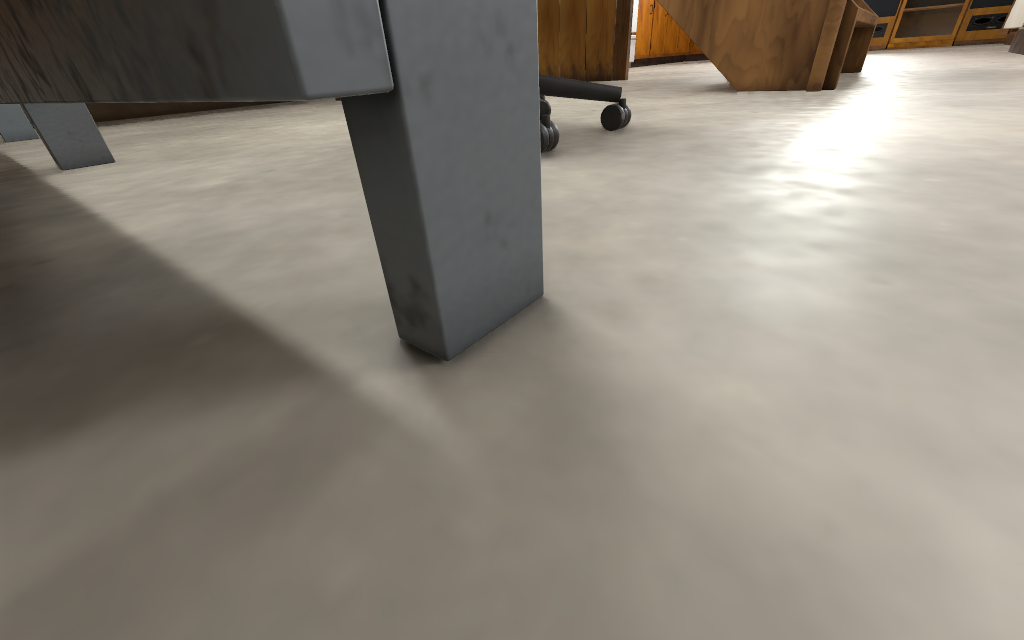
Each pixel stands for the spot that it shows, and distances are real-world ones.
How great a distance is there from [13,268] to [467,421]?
1.529ft

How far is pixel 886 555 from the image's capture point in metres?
0.119

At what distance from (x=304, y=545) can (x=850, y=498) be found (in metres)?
0.175

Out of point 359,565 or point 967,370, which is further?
point 967,370

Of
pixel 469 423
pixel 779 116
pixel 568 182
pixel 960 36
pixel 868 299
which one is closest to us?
pixel 469 423

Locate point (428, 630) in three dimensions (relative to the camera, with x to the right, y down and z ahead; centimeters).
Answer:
(-2.2, 8.2, 11.0)

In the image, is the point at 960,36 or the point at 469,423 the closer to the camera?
the point at 469,423

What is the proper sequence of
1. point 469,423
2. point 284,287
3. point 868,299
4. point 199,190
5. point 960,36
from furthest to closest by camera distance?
1. point 960,36
2. point 199,190
3. point 284,287
4. point 868,299
5. point 469,423

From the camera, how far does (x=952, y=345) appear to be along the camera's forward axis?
0.197 meters

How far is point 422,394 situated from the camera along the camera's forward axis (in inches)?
7.49

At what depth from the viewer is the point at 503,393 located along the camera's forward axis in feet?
0.615

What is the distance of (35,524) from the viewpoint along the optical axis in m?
0.144

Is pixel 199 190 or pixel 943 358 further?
pixel 199 190

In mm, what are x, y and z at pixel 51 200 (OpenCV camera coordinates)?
(-654, -170, 592)

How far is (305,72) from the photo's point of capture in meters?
0.121

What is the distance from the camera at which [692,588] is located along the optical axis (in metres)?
0.115

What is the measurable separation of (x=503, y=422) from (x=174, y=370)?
18.0 cm

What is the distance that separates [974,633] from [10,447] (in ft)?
1.102

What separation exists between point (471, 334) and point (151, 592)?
0.146 meters

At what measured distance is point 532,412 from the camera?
17.6 cm

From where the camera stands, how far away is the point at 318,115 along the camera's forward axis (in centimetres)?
162.1

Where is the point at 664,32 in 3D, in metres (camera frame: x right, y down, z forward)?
(1.911, -3.603, 5.227)

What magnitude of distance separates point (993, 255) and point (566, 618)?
0.363 meters
